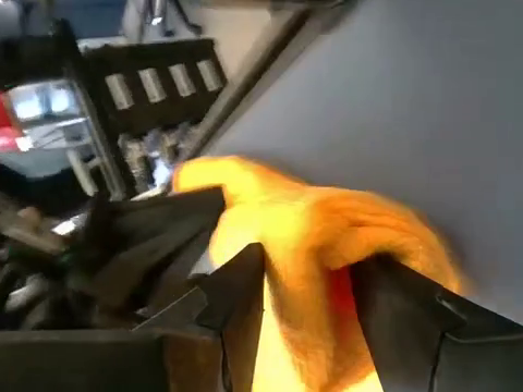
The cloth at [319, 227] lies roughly 2.1cm from the fingertips.
